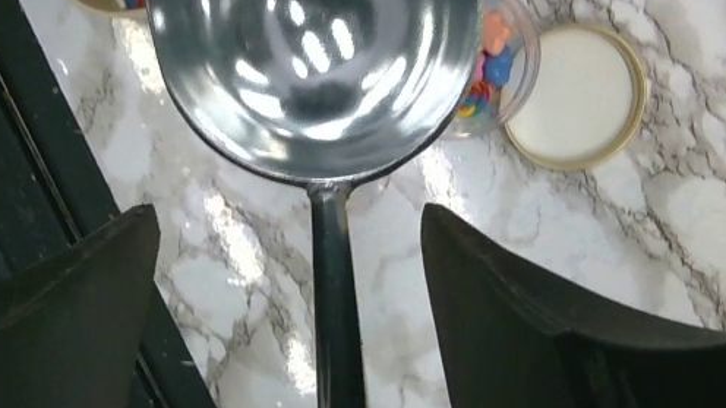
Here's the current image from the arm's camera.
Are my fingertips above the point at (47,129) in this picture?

no

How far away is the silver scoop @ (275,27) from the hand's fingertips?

0.059 m

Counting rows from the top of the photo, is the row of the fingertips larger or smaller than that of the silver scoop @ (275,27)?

larger

